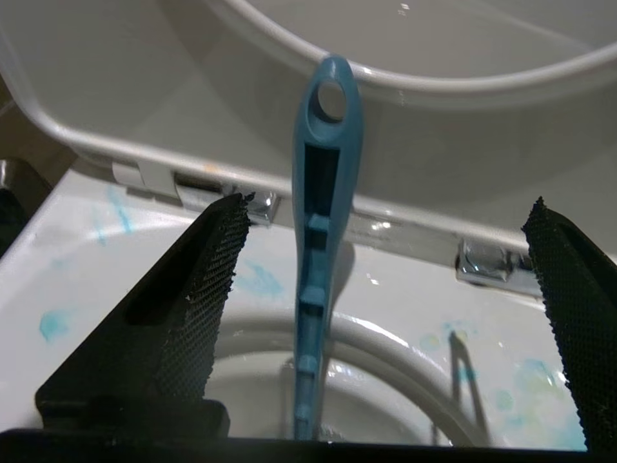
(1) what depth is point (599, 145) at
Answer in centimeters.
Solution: 15.4
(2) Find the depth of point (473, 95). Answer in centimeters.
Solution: 15.3
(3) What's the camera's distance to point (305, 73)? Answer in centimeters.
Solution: 17.2
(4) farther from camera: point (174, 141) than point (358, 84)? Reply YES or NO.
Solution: YES
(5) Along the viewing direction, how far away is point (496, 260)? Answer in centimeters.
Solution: 22.2
